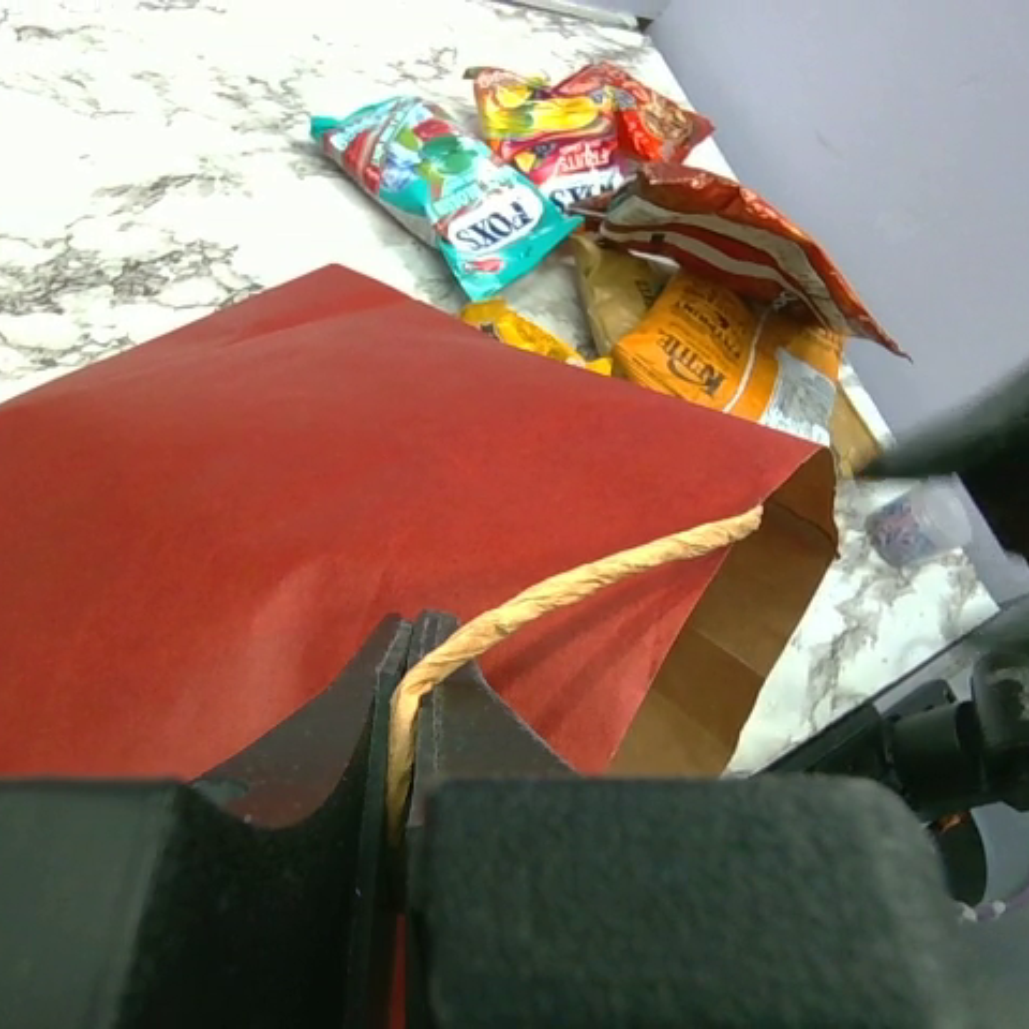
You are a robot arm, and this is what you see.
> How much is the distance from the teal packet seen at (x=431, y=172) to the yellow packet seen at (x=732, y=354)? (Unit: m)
0.242 m
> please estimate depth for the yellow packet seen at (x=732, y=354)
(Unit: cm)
58.6 cm
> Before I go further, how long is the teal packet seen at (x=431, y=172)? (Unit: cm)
15.6 cm
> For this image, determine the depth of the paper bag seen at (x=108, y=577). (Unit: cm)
19.3 cm
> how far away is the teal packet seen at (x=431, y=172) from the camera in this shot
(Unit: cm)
56.6 cm
